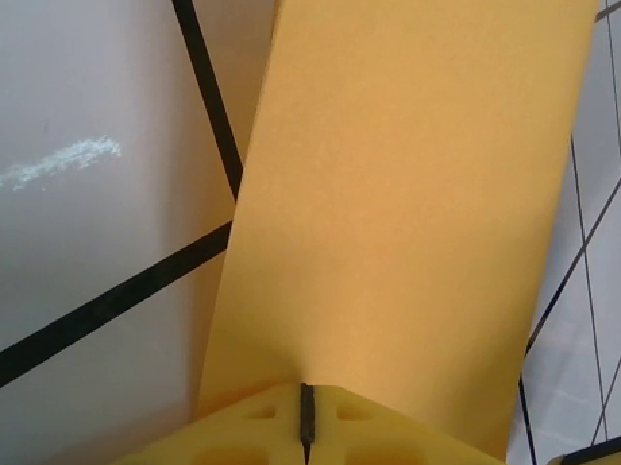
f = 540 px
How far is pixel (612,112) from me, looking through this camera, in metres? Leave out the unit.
0.311
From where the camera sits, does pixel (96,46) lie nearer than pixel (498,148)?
Yes.
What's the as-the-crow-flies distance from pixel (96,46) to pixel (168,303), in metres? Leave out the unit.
0.039
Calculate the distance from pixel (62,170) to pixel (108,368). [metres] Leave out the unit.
0.028
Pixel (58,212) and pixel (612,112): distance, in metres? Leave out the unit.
0.327
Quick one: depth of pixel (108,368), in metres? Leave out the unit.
0.075
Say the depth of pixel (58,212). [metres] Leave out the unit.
0.069
